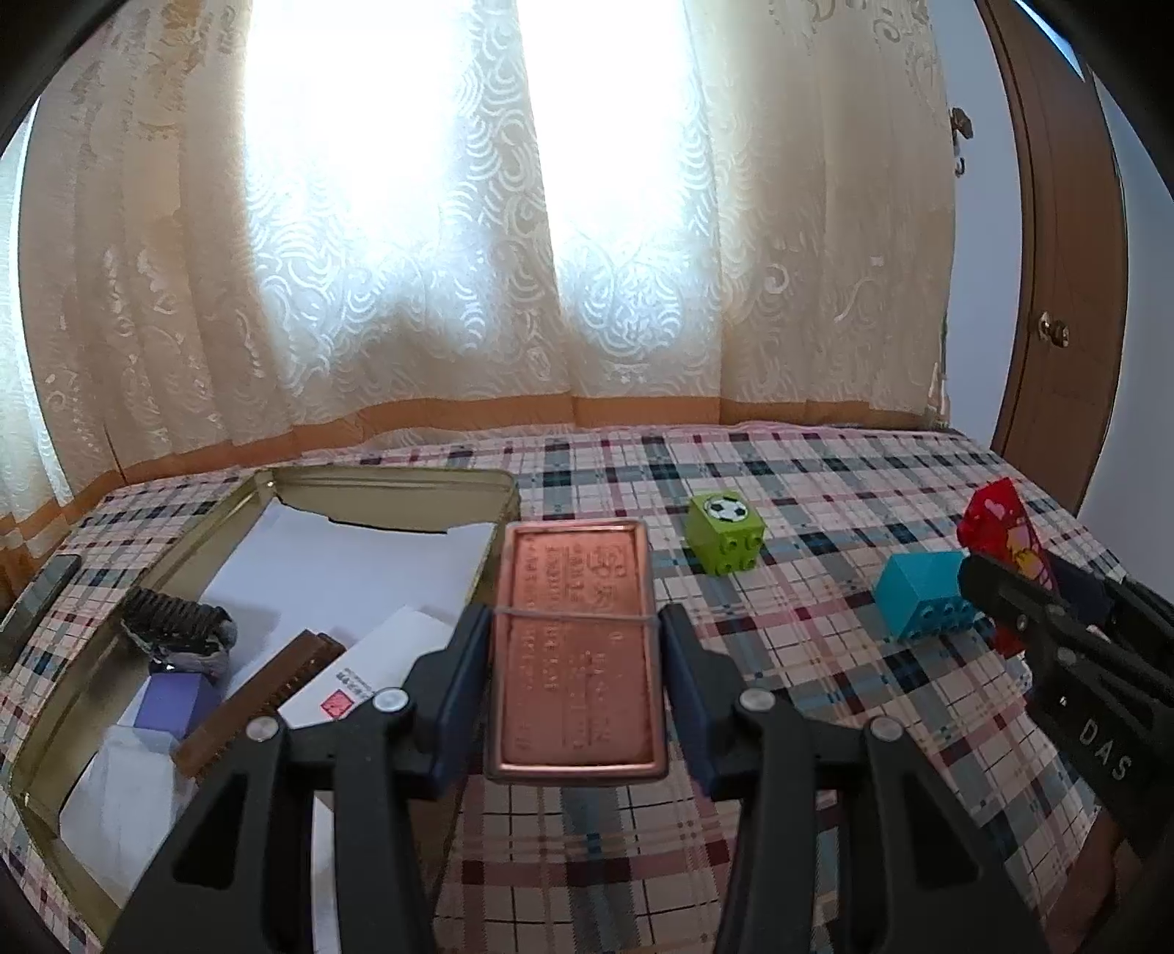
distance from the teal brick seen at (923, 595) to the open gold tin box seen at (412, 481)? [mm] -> Around 295 millimetres.
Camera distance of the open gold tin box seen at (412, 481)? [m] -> Approximately 0.261 metres.
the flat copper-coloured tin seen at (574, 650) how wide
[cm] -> Something like 4.0 centimetres.
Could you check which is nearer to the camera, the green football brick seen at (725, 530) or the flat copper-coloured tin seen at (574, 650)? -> The flat copper-coloured tin.
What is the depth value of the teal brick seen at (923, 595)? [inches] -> Somewhere near 6.8 inches.
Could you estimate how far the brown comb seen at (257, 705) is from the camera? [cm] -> I'd estimate 13.1 centimetres.
